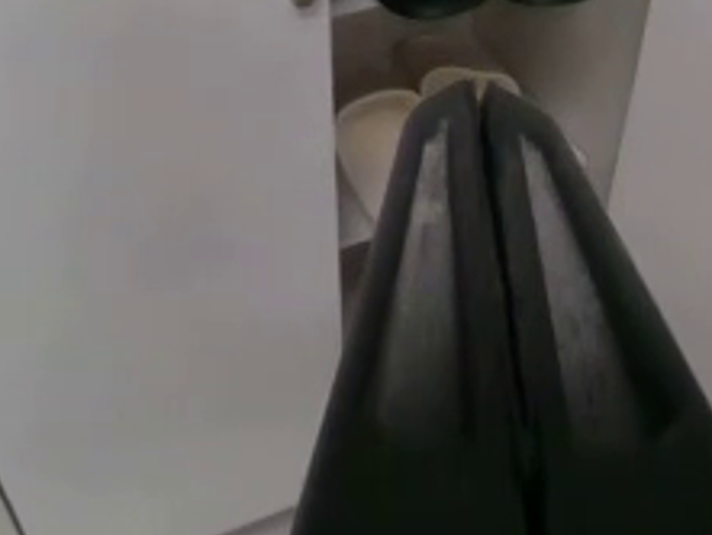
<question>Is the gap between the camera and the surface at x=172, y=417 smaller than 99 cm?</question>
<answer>Yep</answer>
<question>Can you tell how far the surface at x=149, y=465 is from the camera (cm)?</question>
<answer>Around 73.8 cm</answer>
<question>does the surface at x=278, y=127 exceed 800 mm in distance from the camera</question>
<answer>Nope</answer>
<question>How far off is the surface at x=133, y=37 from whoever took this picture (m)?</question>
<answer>Around 0.494 m</answer>
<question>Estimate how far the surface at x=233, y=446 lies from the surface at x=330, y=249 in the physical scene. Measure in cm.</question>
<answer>Around 18.7 cm</answer>
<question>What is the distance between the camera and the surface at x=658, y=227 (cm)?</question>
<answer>Around 77.3 cm</answer>
